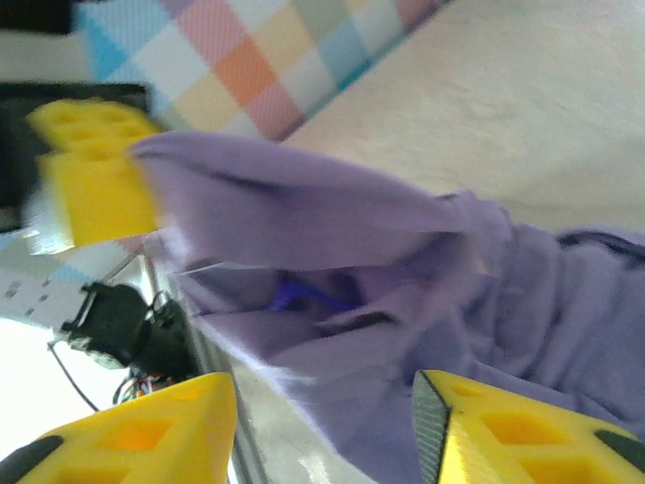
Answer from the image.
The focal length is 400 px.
Prompt: How deep is the cloth located at (522, 310) relative to the fingertips, in the gripper's pointing direction? Reply in plain English.
Response: Counting only the direction the gripper points, the cloth located at (522, 310) is ahead of the jaw tips by 18.2 centimetres.

Prompt: Gripper needs to go left or right to reach the cloth located at (522, 310)? Reply in plain English.
Response: Relative to my fingers, the cloth located at (522, 310) is on my right.

